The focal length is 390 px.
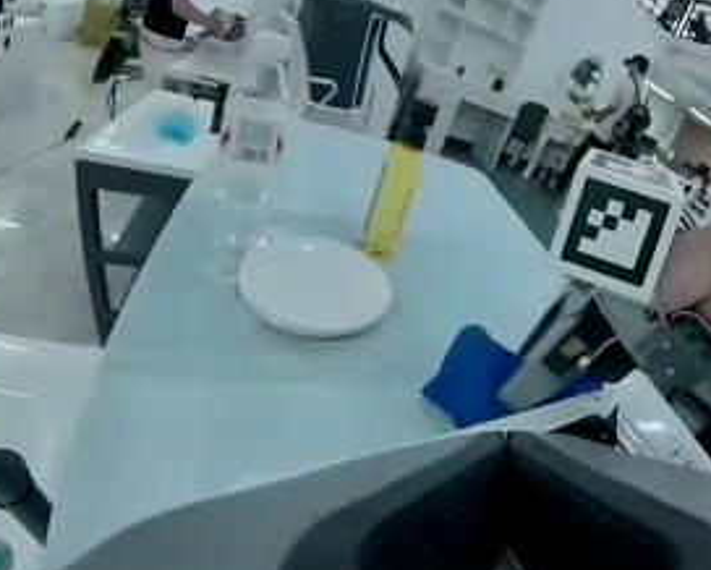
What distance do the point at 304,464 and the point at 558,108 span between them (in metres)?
4.31

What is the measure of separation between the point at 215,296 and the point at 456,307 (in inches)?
10.43

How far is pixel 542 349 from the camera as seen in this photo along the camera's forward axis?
24.4 centimetres

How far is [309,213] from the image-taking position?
1.851 feet

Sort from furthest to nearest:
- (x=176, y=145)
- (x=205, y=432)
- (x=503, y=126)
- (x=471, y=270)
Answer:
(x=503, y=126)
(x=176, y=145)
(x=471, y=270)
(x=205, y=432)

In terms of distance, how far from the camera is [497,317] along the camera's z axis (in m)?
0.47

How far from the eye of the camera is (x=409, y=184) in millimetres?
447

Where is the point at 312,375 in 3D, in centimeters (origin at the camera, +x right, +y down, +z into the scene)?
(-3.8, 7.6, 34.9)

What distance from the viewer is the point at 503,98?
3.12 m

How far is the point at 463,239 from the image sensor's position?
619mm

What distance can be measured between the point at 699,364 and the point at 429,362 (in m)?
0.25

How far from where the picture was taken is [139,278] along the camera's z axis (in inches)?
15.25

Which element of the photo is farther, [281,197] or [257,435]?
[281,197]

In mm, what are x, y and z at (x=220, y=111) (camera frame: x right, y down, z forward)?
(-496, -587, 1361)

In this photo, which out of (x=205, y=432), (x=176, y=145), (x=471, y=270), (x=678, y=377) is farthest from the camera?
(x=176, y=145)

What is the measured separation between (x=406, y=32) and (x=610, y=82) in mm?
2850

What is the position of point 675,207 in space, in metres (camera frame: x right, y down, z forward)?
(0.172, -0.041, 0.164)

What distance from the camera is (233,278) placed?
419 millimetres

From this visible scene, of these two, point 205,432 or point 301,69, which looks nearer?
point 205,432

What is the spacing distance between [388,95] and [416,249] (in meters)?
2.15

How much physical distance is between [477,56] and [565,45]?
1.03 metres

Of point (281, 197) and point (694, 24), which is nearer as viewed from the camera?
point (281, 197)

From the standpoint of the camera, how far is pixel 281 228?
0.52 m
